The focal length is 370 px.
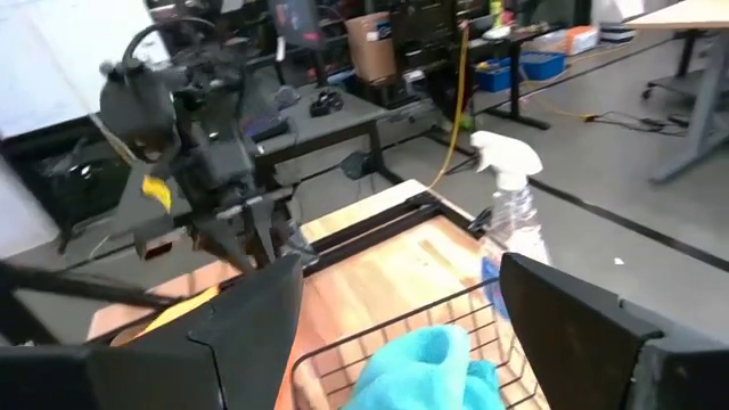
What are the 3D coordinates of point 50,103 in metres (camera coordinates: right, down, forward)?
(-2.445, -0.778, 2.787)

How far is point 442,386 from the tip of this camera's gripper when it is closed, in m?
0.30

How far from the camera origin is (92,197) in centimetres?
314.7

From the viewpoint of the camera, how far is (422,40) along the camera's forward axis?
7.740ft

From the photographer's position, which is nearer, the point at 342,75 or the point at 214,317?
the point at 214,317

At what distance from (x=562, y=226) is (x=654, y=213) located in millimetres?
486

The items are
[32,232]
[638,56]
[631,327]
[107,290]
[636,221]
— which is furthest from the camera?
[638,56]

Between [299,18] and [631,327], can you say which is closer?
[631,327]

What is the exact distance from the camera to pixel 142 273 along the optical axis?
243.7cm

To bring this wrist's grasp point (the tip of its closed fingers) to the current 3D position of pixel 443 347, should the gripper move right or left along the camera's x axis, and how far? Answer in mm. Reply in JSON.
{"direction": "right", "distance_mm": 67}

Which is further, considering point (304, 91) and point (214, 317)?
point (304, 91)

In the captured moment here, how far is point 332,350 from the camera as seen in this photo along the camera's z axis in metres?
0.56

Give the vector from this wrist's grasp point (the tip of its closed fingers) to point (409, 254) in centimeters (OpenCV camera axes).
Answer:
(6.3, 7.8, 61.5)

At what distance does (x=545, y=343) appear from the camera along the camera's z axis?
0.08 metres

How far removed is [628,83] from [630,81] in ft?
0.27

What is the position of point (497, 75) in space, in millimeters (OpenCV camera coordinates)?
(1372, -1420, 4041)

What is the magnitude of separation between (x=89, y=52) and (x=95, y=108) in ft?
1.37

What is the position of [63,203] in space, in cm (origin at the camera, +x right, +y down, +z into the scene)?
(-258.0, -1.7, 306.0)

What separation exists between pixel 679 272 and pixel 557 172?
3.486ft

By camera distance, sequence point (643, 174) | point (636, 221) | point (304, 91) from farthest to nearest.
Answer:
1. point (643, 174)
2. point (636, 221)
3. point (304, 91)

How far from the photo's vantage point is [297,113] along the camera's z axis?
3.992 ft

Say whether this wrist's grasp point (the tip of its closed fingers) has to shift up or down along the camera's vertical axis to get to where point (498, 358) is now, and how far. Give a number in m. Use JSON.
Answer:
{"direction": "down", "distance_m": 0.190}

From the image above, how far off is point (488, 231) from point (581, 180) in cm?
226.7

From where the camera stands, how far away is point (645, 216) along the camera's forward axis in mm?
2009

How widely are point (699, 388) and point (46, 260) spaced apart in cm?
376.7

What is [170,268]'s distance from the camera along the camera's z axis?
2.43 m

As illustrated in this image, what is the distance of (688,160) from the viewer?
2.27 m
